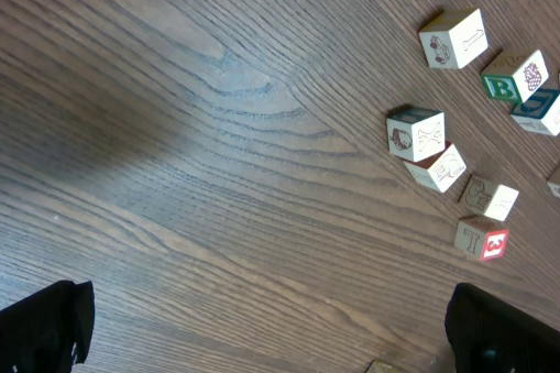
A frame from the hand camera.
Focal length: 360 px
<question>Can you tell me the distance from the gripper's fingers to the red-faced cube near (481, 233)? No need to be exact.</question>
<answer>0.31 m</answer>
